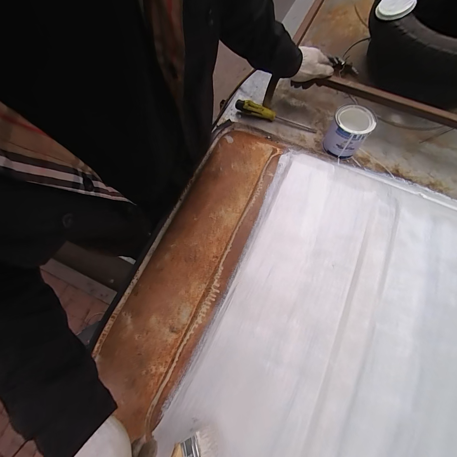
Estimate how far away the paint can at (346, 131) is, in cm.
55.6
